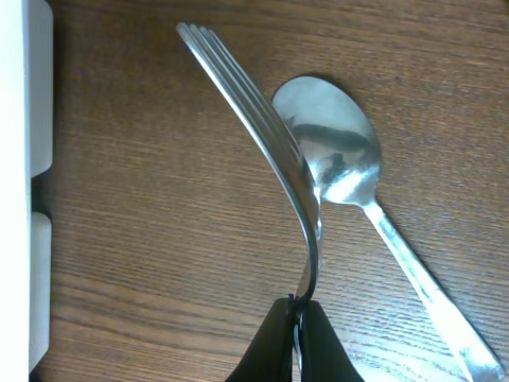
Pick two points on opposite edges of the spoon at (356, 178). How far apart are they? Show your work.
Actual size ≈ 15.4 cm
Endpoints: (301, 77), (442, 337)
Size in the image = √((442 − 301)² + (337 − 77)²) = 296 px
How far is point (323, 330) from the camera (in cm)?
7.2
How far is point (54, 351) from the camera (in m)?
0.196
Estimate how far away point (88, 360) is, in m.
0.195
